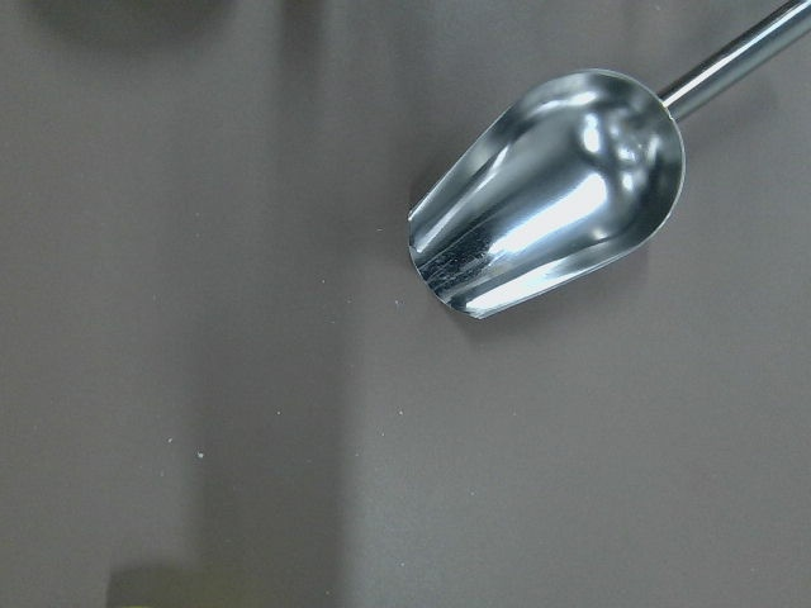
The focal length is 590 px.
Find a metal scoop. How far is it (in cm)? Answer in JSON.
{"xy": [570, 183], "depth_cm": 30.9}
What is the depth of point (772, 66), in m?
0.329
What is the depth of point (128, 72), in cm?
33.7
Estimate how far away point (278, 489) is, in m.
0.335
